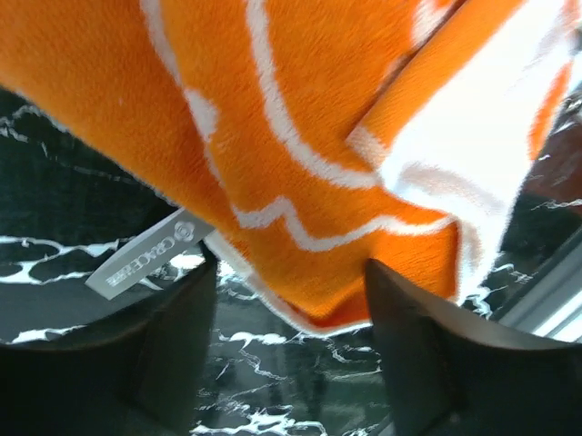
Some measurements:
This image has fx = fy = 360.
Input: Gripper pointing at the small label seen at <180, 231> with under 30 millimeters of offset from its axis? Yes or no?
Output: No.
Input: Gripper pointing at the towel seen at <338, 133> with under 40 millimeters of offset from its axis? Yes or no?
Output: No.
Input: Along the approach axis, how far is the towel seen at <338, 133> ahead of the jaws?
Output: 9 millimeters.
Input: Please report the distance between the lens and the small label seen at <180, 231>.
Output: 132 millimeters.
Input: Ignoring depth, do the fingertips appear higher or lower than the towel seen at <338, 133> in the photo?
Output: Lower.
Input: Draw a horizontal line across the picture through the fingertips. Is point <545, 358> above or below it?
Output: Below.
